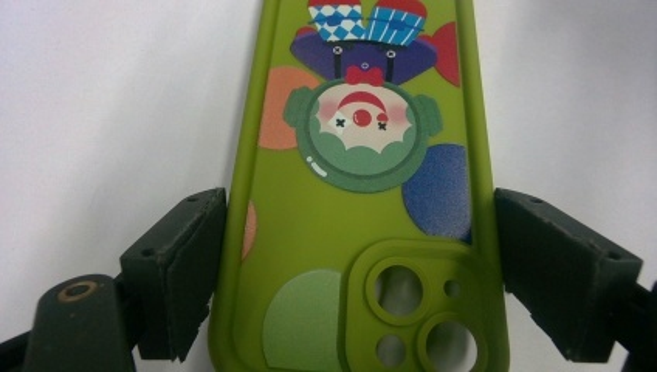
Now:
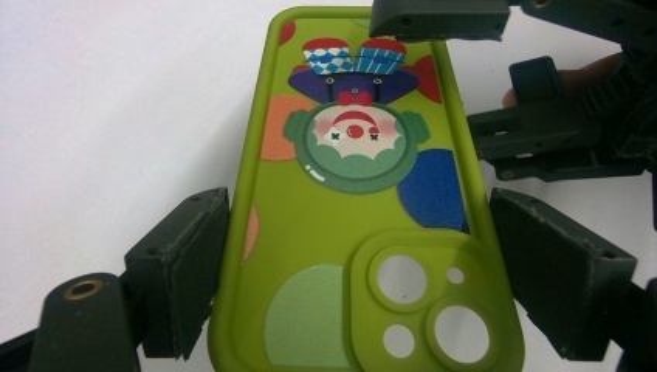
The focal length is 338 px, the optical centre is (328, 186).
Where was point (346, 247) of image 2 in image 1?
moved
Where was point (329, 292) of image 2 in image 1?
moved
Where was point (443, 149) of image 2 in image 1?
moved
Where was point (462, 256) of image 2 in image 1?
moved
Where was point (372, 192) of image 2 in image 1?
moved
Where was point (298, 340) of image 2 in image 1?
moved
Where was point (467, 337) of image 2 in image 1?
out of view
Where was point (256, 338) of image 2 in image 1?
moved
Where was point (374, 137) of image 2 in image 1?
moved
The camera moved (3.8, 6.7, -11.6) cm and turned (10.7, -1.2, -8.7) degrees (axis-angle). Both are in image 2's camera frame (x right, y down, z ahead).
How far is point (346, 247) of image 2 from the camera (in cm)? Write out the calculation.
Same point in image 1: it moved, so can't triangulate
Estimated depth ≈ 8.3 cm
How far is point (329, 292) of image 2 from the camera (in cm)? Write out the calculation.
Same point in image 1: it moved, so can't triangulate
Estimated depth ≈ 7.8 cm
